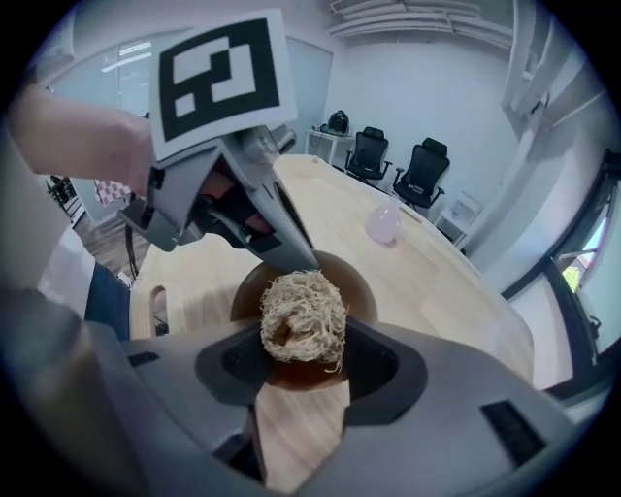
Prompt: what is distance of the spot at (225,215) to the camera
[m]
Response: about 0.080 m

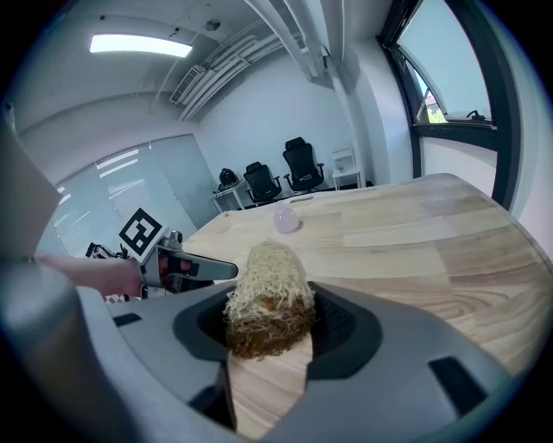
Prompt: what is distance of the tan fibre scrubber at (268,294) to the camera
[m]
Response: about 0.075 m

